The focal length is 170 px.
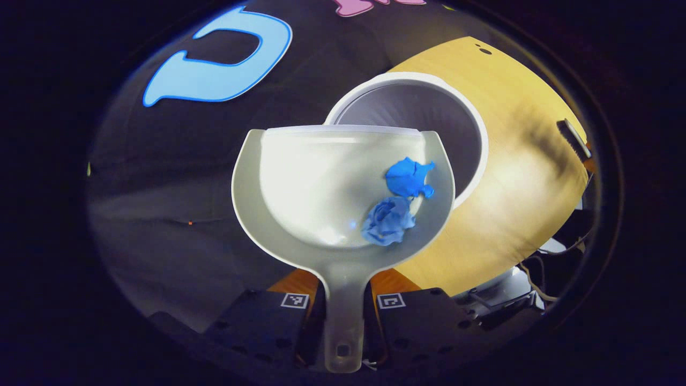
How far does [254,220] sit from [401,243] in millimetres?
117

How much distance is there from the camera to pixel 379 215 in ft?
0.447

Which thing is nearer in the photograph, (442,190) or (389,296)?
(389,296)

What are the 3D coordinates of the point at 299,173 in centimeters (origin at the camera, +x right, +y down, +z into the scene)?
(-3.7, -2.1, 14.4)

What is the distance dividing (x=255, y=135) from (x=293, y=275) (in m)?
0.138

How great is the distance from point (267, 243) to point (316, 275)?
44 millimetres

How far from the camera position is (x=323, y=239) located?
136mm

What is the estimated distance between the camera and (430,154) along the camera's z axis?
14.1 centimetres

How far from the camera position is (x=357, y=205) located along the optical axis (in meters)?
0.143

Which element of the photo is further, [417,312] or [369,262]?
[369,262]

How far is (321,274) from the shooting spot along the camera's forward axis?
0.103 meters

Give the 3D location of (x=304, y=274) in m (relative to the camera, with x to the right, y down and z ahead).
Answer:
(-0.027, 0.064, 0.110)

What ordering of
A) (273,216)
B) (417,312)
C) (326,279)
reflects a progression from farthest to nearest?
(273,216) > (326,279) > (417,312)

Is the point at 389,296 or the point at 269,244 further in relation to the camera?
the point at 269,244

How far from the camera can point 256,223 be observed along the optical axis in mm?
119

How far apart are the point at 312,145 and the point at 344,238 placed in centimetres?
9.5

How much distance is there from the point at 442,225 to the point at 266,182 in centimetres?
15.2

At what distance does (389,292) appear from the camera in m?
0.083

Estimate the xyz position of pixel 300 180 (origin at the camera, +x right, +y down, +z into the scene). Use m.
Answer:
(-0.036, -0.015, 0.144)

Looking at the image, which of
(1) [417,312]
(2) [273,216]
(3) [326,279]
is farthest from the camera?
(2) [273,216]

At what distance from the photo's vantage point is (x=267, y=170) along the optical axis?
14.3 centimetres

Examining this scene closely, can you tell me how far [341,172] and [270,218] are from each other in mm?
75

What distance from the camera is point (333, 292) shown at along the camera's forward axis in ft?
0.310
